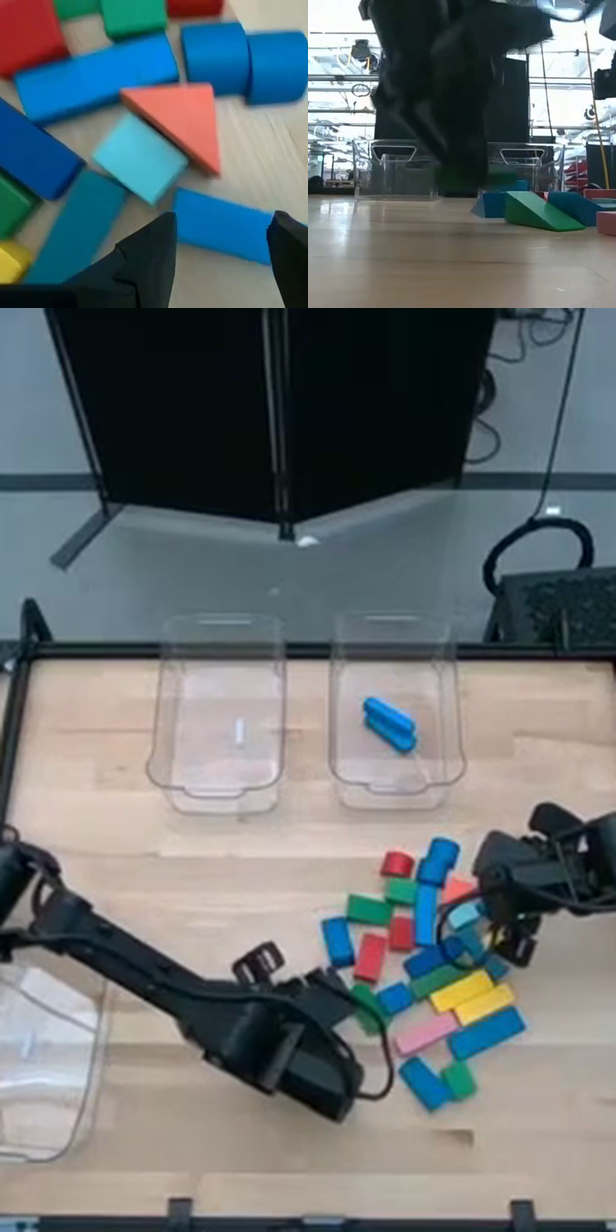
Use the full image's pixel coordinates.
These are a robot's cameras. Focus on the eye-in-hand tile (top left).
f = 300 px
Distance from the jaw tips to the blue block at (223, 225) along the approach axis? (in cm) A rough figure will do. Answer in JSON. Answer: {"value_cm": 3}
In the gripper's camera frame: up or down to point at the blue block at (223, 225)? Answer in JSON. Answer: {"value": "down"}
